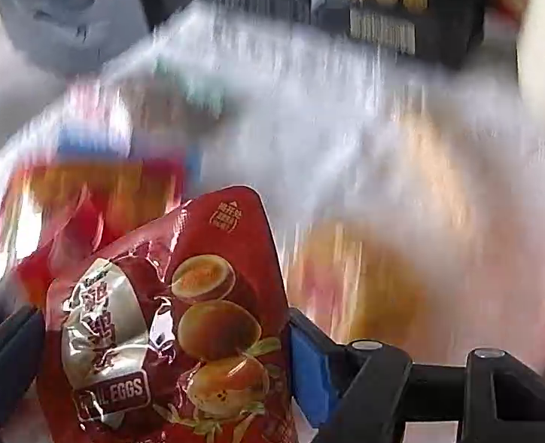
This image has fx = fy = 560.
Question: Range to the quail-egg pouch at <173, 331>? Measure in centimeters. Format: JSON
Answer: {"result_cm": 12.5}

Question: Judge whether the spot at pixel <69, 215> lies more than 18 cm away from the camera. Format: JSON
Answer: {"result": true}

Question: Is it the case that the spot at pixel <355, 391> is closer to the camera than the spot at pixel <50, 220>? Format: JSON
Answer: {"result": true}

Question: How far is the spot at pixel <357, 441> to the quail-egg pouch at <173, 331>? Measure in centimeters. Format: JSON
Answer: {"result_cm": 6.6}

